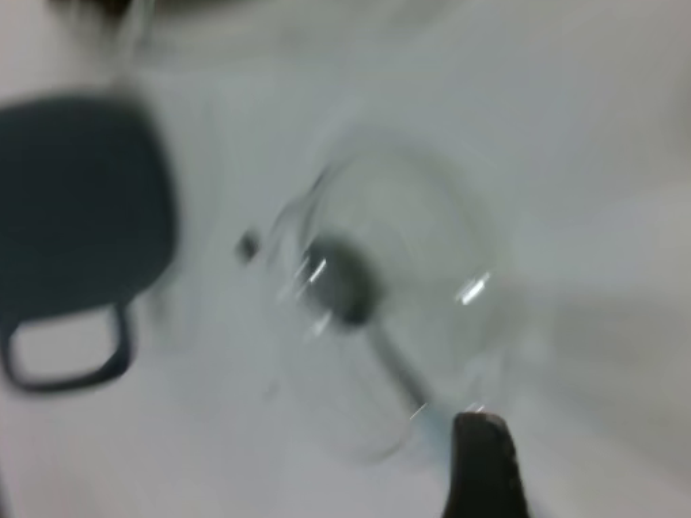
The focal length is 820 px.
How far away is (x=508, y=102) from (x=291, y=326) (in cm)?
13.0

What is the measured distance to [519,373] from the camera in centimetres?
21.4

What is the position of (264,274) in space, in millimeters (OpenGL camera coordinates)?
(-29, -6, -298)

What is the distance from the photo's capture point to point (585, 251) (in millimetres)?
188

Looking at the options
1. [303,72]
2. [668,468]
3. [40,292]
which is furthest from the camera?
[40,292]

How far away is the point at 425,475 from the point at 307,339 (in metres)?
0.06

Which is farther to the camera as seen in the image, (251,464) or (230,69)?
(251,464)

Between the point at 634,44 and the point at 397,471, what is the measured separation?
15.4 centimetres

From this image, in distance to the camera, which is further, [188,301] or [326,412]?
[188,301]

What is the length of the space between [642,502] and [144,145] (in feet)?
0.75

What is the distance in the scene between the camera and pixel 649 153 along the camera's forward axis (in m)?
0.17

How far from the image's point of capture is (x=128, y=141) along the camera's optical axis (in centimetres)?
33.2

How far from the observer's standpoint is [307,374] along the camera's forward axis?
29.1 centimetres

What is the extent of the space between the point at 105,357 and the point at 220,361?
0.15 meters

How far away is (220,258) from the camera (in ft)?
1.06

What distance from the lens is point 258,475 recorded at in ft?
1.12

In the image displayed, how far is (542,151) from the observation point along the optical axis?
188mm

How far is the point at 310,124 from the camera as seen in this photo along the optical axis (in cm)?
25.2

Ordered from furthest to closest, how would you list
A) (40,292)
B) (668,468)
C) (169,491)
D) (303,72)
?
1. (169,491)
2. (40,292)
3. (303,72)
4. (668,468)

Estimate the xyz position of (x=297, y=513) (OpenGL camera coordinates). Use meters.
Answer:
(-0.018, -0.098, -0.322)

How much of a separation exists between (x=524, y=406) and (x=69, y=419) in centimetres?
42.1

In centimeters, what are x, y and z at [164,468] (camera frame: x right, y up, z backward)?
(-9.3, -10.8, -42.9)

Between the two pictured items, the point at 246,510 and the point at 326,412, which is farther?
the point at 246,510
